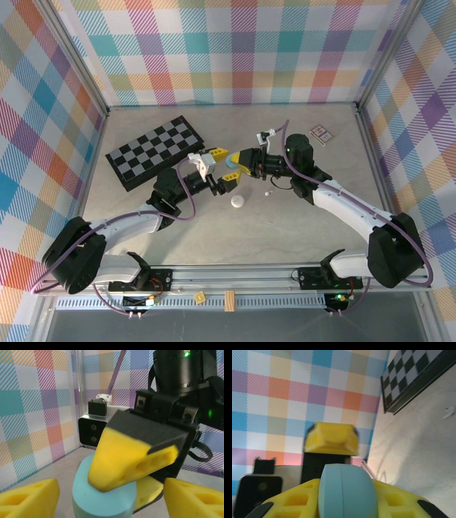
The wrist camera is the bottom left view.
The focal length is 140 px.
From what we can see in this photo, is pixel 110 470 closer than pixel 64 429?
Yes

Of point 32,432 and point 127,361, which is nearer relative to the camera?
point 32,432

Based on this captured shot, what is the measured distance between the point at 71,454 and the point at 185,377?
0.688m

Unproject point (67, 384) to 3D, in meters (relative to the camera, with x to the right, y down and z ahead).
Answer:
(-0.228, -0.269, 0.731)

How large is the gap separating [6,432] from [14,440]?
0.042 m

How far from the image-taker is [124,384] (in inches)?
27.51

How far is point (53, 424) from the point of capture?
68.5 centimetres

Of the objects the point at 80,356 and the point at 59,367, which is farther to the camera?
the point at 80,356

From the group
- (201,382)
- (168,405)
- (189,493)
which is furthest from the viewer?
(201,382)

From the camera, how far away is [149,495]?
109 millimetres

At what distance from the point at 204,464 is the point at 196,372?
608 millimetres

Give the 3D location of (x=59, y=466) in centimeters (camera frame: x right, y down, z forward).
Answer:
(-23.6, 14.8, 64.2)

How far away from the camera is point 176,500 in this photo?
7.9 centimetres

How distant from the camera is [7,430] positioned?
0.501 metres

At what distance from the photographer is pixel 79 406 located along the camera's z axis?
82.8cm

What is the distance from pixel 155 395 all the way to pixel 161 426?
36 millimetres

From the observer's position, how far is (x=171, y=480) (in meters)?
0.088

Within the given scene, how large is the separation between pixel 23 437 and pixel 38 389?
216 mm

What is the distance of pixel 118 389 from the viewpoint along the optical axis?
722 mm

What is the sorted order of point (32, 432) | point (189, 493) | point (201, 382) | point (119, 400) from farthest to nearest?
point (119, 400) → point (32, 432) → point (201, 382) → point (189, 493)

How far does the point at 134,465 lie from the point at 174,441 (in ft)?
0.106

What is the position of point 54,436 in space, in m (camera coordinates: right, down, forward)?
(-0.284, 0.011, 0.696)

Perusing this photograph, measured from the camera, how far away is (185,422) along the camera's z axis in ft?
0.361
